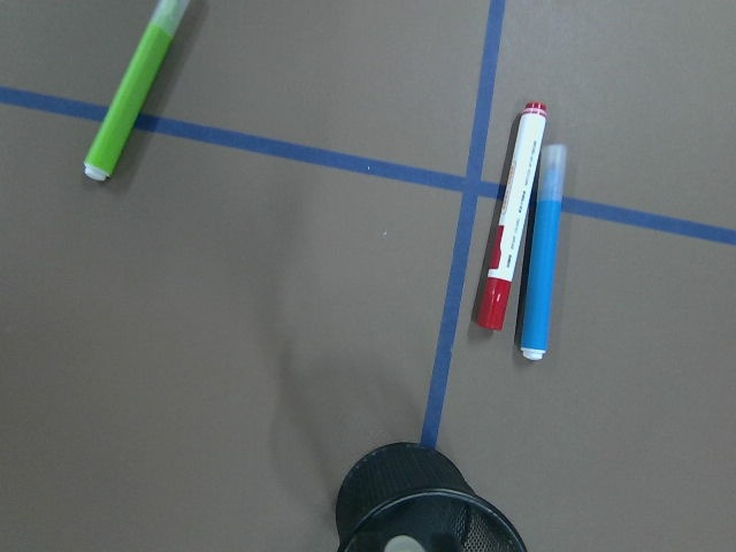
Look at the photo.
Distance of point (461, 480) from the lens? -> 11.9 in
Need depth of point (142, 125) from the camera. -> 13.0 in
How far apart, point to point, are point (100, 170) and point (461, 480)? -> 10.9 in
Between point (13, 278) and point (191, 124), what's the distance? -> 5.6 in
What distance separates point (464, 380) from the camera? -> 13.1 in
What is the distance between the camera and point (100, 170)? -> 12.4 in
